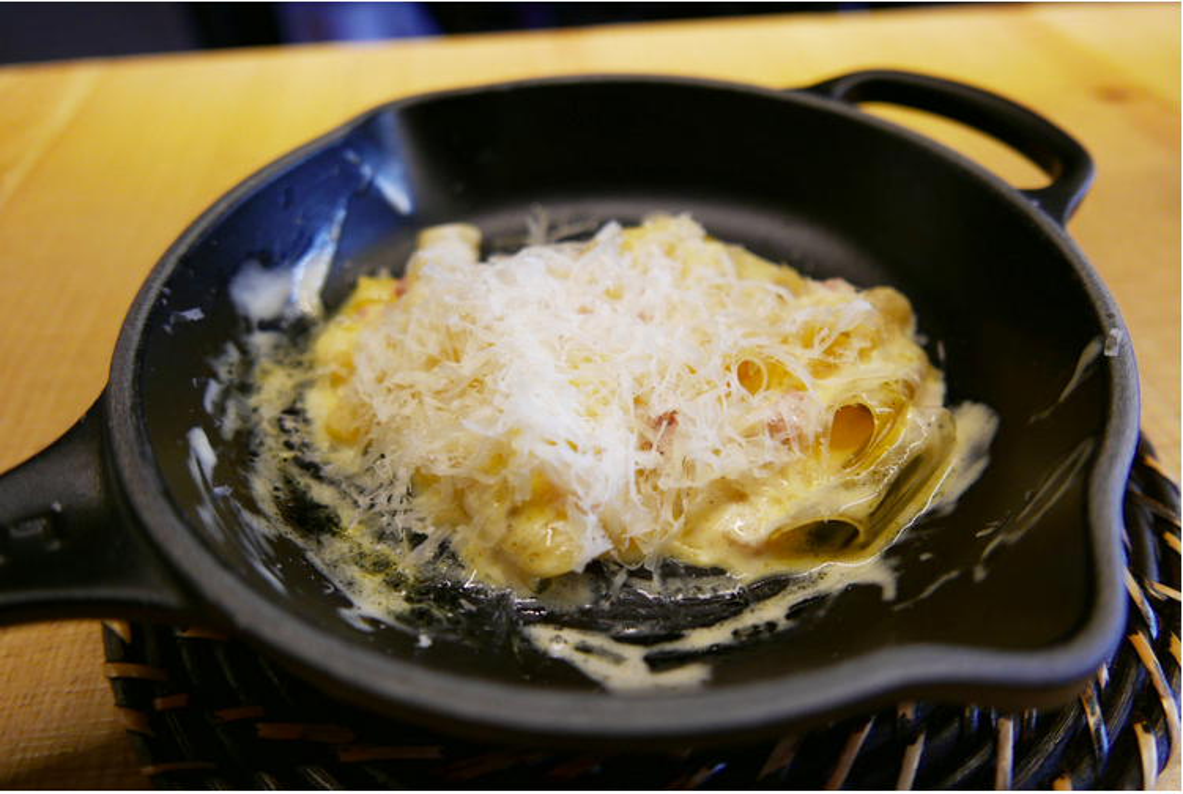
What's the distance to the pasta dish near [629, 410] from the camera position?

0.177 metres.

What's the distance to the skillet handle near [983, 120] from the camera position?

0.226 metres.

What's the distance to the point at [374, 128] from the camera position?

0.235 metres.

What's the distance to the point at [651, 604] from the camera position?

0.166 metres.

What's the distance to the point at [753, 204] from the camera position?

0.250 metres.

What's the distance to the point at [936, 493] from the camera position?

0.177 metres.

